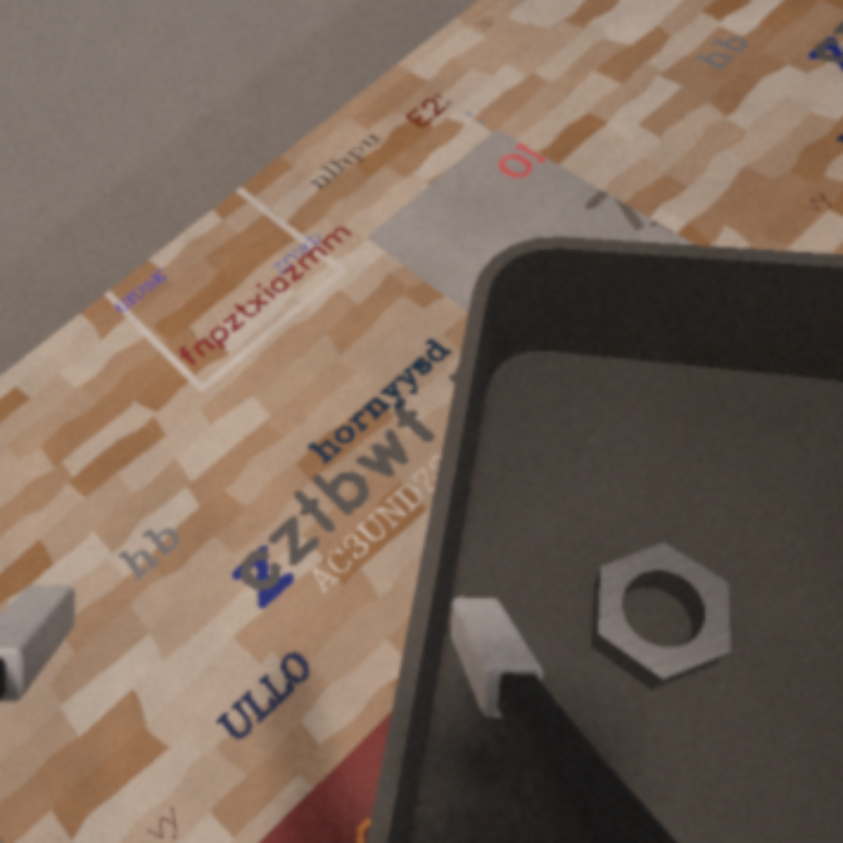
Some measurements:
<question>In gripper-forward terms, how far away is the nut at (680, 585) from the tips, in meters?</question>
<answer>It's 0.130 meters.</answer>
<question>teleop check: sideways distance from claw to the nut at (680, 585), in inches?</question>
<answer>Something like 5.1 inches right.</answer>
